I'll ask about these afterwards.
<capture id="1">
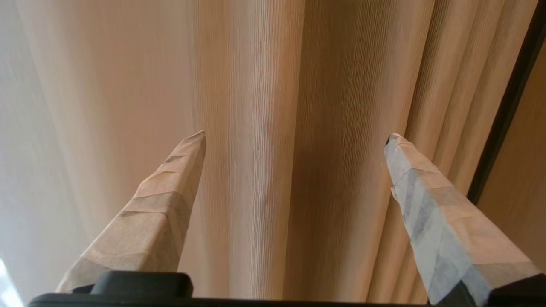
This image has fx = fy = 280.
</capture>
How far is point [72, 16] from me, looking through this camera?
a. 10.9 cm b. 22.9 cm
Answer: b
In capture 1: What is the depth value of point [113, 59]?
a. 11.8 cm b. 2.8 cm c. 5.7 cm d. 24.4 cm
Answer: d
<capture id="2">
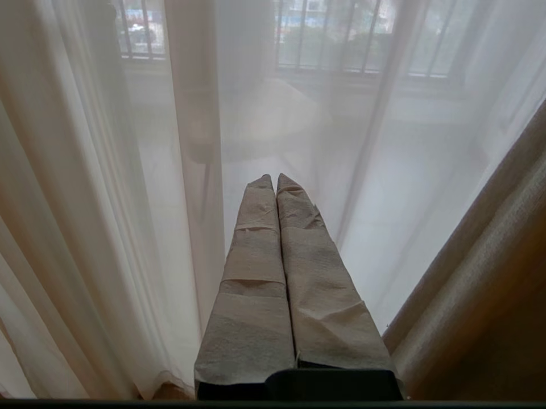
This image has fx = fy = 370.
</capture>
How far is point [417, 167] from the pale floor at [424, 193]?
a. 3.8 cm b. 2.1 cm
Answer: a
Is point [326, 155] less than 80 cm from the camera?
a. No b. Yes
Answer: b
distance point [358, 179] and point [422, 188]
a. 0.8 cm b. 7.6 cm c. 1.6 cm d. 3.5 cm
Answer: b
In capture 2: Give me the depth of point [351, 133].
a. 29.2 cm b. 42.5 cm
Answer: b
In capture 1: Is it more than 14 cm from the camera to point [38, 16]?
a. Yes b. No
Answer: a
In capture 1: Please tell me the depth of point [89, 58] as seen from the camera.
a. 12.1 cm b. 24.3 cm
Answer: b
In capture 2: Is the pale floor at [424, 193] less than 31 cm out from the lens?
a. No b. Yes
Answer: a
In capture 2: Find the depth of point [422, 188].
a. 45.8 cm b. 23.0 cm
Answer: a
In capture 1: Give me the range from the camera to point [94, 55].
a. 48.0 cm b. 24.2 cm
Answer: b
